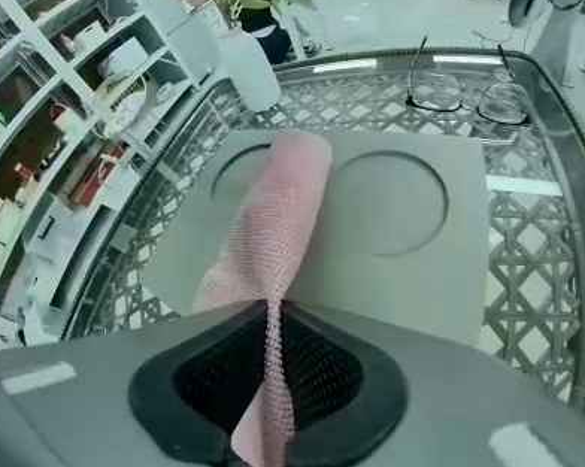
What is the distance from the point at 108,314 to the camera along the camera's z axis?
0.255m

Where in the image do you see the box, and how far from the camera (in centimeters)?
(411, 212), 13.2 centimeters

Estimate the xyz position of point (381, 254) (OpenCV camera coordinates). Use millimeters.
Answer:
(52, 13, 130)

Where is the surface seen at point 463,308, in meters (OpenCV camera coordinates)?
(0.089, 0.042, 0.104)

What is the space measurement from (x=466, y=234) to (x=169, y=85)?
251.1 cm

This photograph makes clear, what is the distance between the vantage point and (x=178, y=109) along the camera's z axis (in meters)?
1.937

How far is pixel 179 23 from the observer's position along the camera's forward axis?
152.0cm

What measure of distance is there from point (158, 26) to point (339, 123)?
2412 millimetres

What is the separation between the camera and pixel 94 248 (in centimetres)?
139.3

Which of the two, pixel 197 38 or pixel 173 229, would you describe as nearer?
pixel 173 229

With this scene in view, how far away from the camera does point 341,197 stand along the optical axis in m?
0.152

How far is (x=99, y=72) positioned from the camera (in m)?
1.315

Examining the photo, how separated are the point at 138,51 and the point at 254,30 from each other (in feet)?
3.642

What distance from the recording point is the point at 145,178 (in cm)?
33.8

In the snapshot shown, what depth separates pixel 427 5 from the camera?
1376mm

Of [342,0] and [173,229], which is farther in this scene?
[342,0]

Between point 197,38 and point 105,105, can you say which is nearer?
point 105,105

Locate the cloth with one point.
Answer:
(278, 194)

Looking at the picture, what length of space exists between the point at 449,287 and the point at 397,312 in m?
0.031
